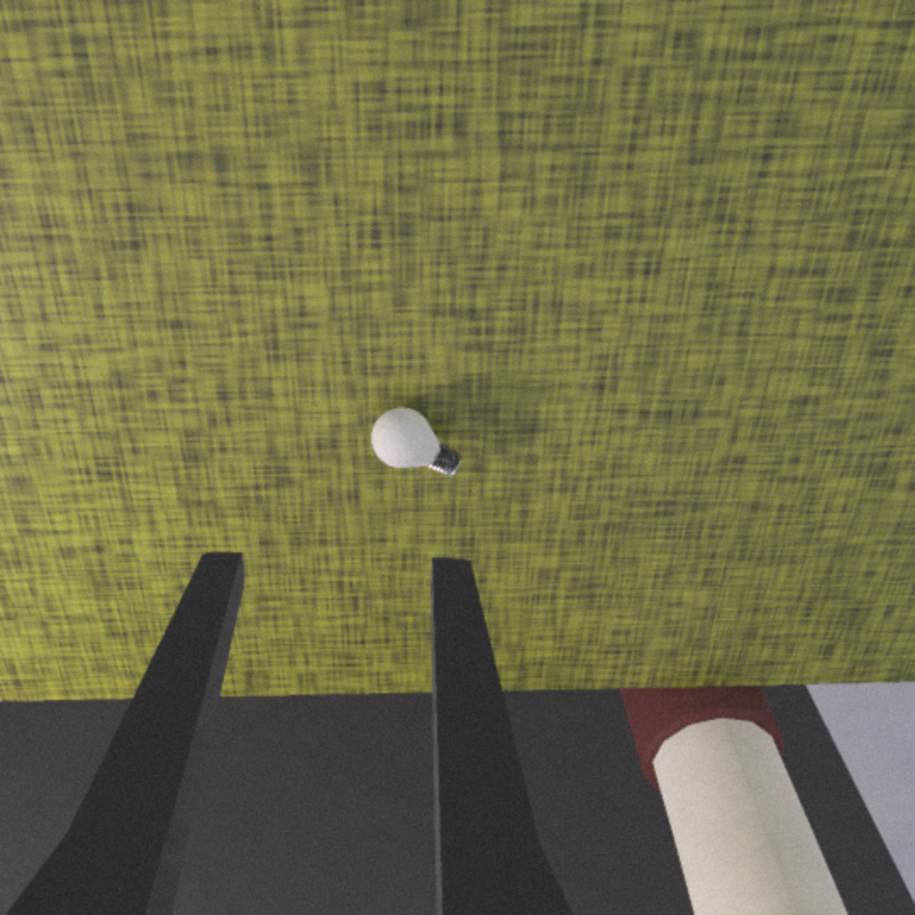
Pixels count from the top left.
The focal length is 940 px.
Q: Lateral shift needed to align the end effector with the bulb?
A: Close to 0.5in to the right.
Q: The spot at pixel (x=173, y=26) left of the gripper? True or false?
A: True.
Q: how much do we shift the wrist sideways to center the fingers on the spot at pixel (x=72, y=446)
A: 6.4in to the left to line up with the spot at pixel (x=72, y=446).
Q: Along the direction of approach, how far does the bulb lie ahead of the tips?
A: Roughly 10.2in ahead of the tips.
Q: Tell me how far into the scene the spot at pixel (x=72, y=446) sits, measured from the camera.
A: Roughly 19.0in.
